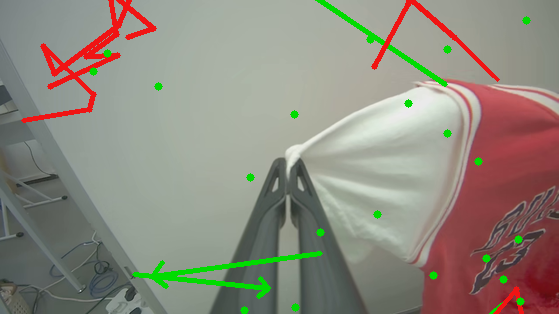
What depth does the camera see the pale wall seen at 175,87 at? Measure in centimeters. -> 25.6 centimetres
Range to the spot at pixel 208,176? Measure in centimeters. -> 31.0 centimetres
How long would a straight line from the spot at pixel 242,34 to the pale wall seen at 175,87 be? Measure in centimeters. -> 10.2 centimetres
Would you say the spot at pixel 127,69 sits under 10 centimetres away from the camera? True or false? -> false
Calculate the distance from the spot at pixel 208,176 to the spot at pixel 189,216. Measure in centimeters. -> 8.1 centimetres
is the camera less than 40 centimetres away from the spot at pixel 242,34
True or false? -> true
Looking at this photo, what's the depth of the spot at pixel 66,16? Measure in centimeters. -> 21.1 centimetres
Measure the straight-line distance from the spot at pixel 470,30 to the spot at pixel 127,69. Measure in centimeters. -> 43.5 centimetres
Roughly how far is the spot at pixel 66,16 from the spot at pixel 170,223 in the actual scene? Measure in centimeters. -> 29.5 centimetres
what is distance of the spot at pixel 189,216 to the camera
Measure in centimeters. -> 33.5 centimetres
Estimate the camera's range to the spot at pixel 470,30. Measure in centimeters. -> 26.7 centimetres
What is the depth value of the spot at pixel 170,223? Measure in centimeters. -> 33.9 centimetres
